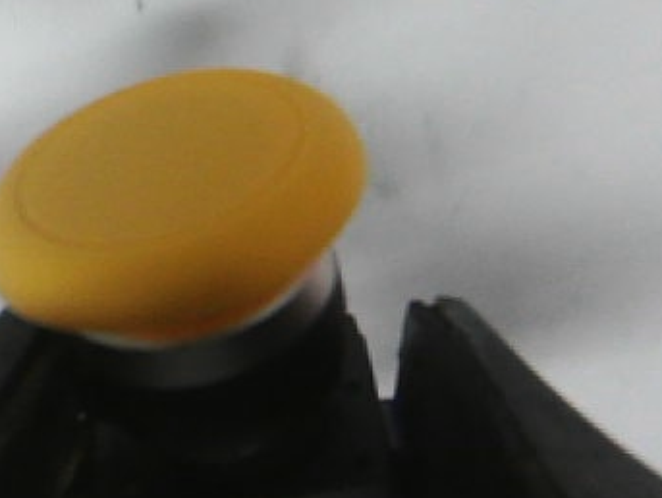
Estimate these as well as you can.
Query: What's the z-distance of pixel <261, 294> from the camera? No need to be exact.
Result: 10 cm
Query: What's the z-distance of pixel <394, 33> from the camera? No need to be exact.
Result: 16 cm
Query: What's the z-distance of pixel <261, 373> from the camera? No need to be exact.
Result: 10 cm
Query: What's the z-distance of pixel <529, 110> from the camera? No need to be exact.
Result: 17 cm
Query: What's the z-distance of pixel <435, 141> from the camera? No need to be exact.
Result: 17 cm
